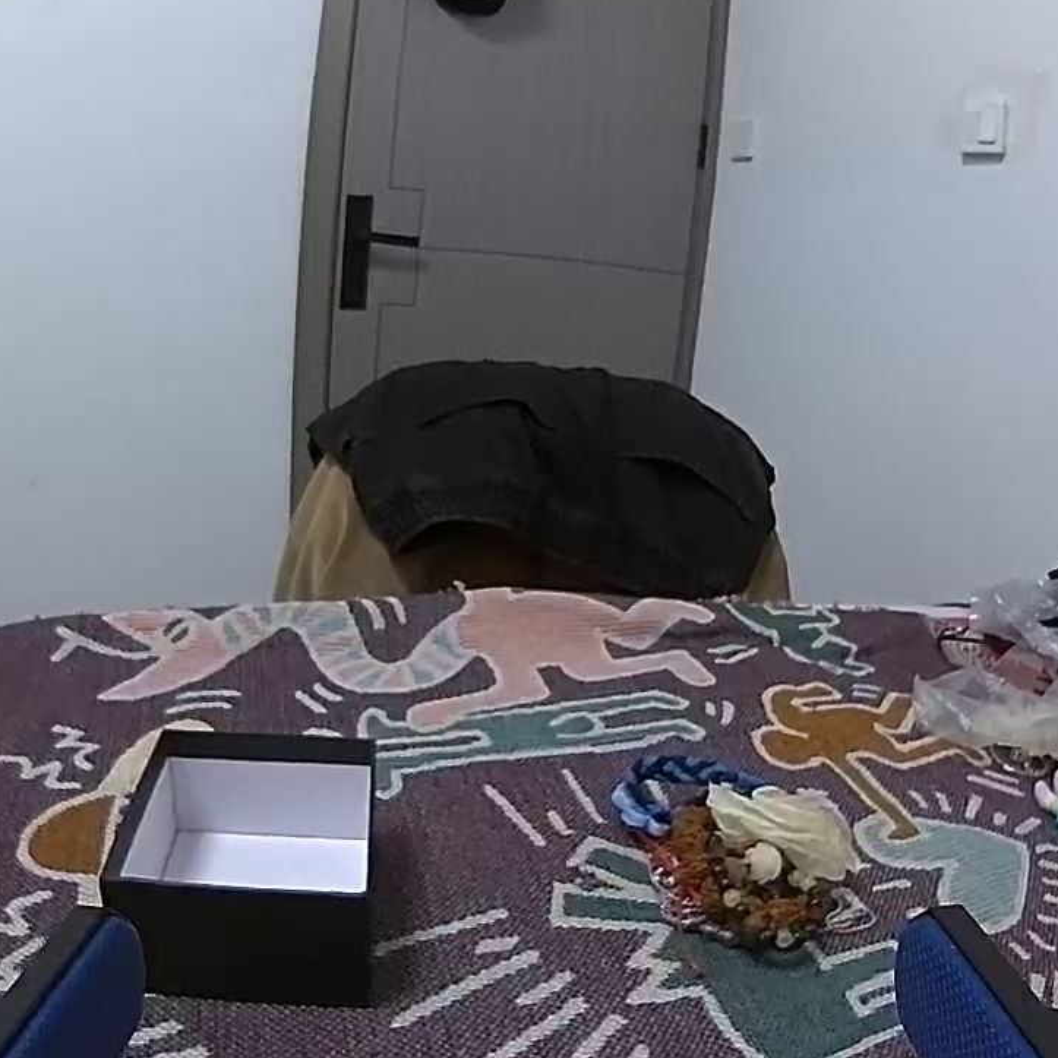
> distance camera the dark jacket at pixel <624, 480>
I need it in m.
Roughly 0.905 metres.
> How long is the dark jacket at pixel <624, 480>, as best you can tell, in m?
Roughly 0.489 metres.
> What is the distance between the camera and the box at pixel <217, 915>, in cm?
Roughly 31.1 centimetres.
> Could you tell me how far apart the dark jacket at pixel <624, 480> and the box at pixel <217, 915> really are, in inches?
Roughly 27.1 inches.
